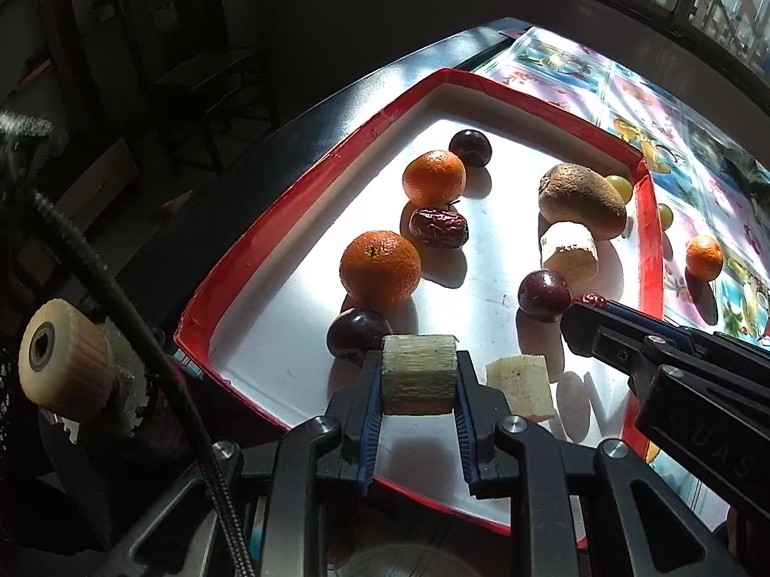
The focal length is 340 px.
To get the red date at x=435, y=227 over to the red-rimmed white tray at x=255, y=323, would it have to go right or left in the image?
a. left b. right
a. left
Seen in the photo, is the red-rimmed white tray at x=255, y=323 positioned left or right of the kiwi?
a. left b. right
a. left
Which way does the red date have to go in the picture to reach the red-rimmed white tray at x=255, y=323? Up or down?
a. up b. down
b. down
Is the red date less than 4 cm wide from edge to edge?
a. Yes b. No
a. Yes
